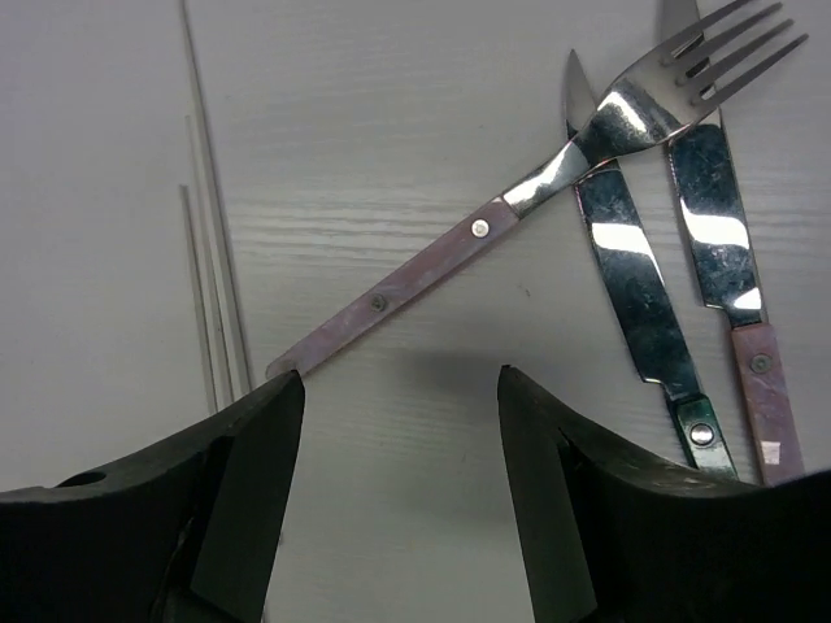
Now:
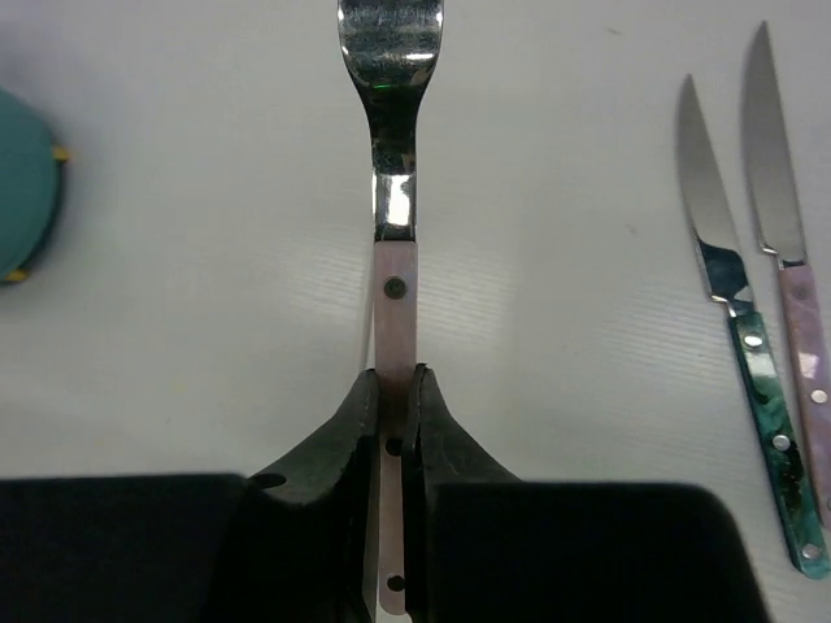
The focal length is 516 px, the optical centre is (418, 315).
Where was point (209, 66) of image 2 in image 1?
out of view
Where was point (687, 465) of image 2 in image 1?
hidden
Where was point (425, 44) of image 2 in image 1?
moved
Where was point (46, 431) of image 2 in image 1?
out of view
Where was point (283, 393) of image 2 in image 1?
hidden
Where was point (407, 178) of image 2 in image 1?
moved
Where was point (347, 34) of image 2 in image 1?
moved
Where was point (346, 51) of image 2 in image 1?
moved
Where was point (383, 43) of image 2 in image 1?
moved
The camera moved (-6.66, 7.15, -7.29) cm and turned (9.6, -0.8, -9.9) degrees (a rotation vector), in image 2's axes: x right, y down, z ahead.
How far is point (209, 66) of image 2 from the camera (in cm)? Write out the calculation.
Match in image 1: out of view, so can't triangulate
Depth by eye ≈ 32.2 cm
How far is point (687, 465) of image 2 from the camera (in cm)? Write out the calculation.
Match in image 1: hidden, so can't triangulate
Depth by eye ≈ 23.7 cm
